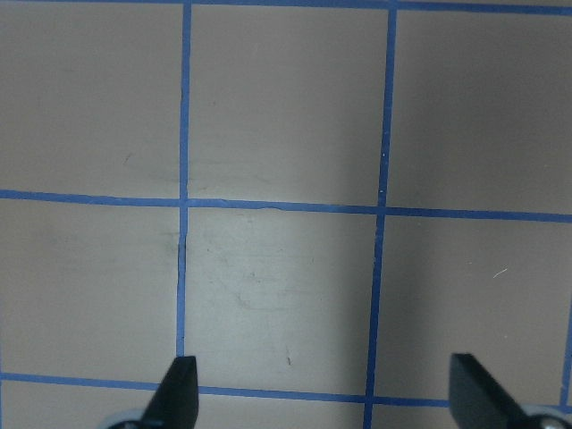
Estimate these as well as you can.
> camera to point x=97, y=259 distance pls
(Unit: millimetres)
515 mm
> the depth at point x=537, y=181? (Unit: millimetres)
488 mm
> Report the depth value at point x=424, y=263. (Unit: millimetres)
501 mm
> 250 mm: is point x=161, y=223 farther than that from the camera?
Yes
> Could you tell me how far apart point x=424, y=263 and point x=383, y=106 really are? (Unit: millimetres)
194 mm
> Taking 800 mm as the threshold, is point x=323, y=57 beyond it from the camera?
No
